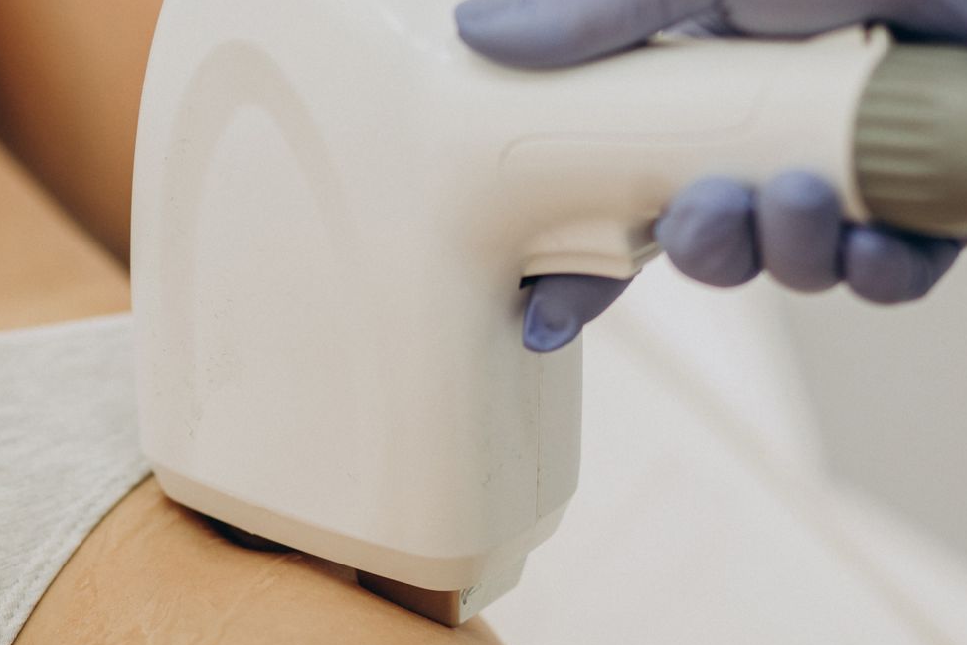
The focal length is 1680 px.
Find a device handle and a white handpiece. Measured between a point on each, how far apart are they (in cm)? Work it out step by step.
Device handle: at (665, 136), depth ≈ 38.5 cm
White handpiece: at (402, 231), depth ≈ 43.0 cm
Offset across the image ≈ 5.9 cm
Depth offset = 43.0 - 38.5 = 4.5 cm
Straight-line distance = √(offset across the image² + depth offset²) = √(5.9² + 4.5²) = 7.4 cm
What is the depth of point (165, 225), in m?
0.491
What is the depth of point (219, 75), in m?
0.461
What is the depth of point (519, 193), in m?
0.413
